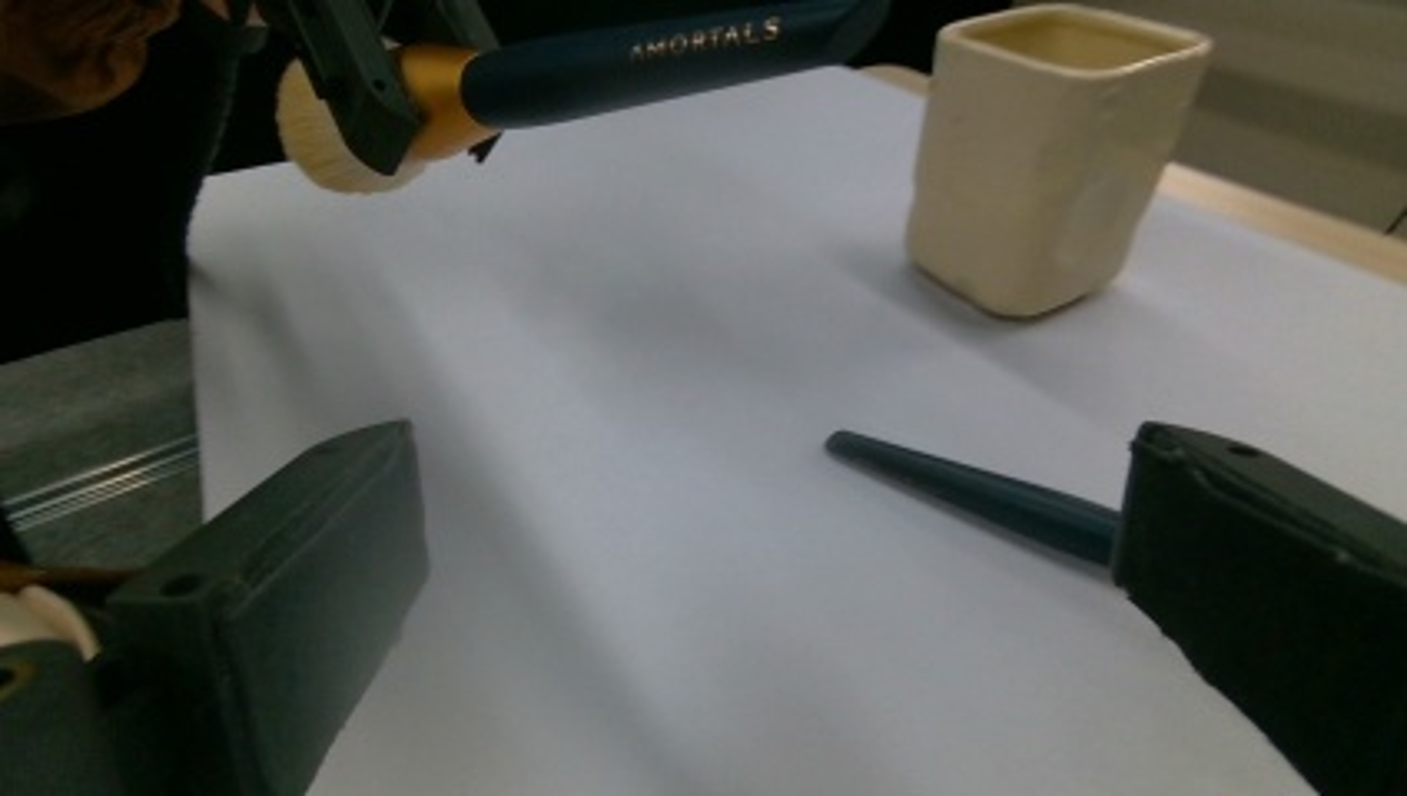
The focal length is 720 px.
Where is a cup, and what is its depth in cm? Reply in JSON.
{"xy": [1063, 87], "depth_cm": 25.2}
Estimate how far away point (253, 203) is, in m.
0.43
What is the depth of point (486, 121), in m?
0.16
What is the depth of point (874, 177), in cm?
44.3
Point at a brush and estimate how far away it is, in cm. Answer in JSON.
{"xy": [545, 81], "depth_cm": 15.1}
